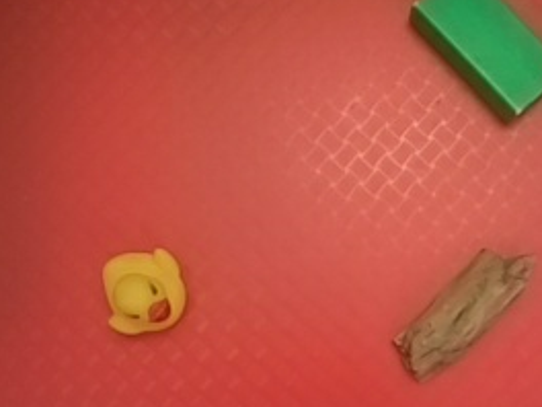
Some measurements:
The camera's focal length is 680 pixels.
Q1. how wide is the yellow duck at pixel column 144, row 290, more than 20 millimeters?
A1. Yes

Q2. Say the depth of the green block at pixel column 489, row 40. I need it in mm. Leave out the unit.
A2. 268

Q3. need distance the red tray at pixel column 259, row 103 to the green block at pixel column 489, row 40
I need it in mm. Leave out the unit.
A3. 96

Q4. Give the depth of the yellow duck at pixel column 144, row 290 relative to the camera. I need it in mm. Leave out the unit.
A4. 263

